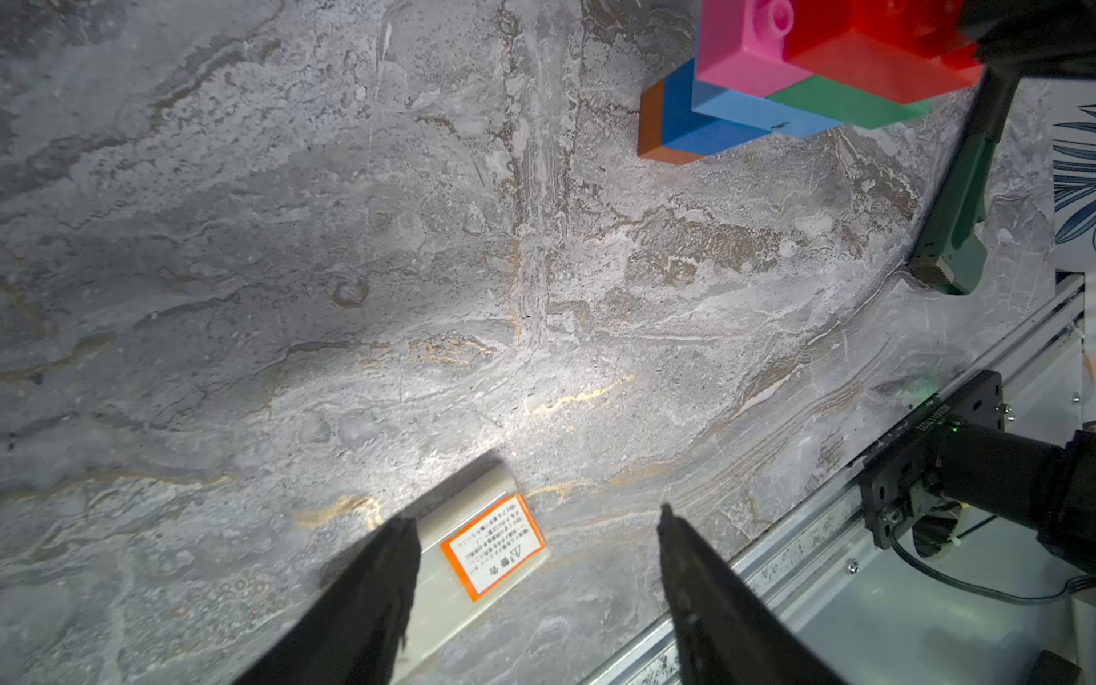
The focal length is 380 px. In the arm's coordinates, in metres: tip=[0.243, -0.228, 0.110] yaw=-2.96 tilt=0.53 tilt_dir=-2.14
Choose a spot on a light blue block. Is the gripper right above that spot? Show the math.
Light blue block: pixel (772, 101)
Where the gripper would land: (463, 416)
Error right in the picture ≈ 0.098 m
Error up in the picture ≈ 0.121 m
Picture right, in the arm's axes = (cos(yaw), sin(yaw)) = (cos(-2.96), sin(-2.96)) = (-0.984, -0.181)
Picture up, in the arm's axes = (-sin(yaw), cos(yaw)) = (0.181, -0.984)
Move = error right × picture right + error up × picture up = 0.098 × (-0.984, -0.181) + 0.121 × (0.181, -0.984) = (-0.075, -0.137) m
Target = tip + move = (0.243, -0.228) + (-0.075, -0.137) = (0.168, -0.365) m
Length of the move = √((-0.075)² + (-0.137)²) = 0.156 m
Lined up (within 0.02 m)? 0.156 ≥ 0.02, so no
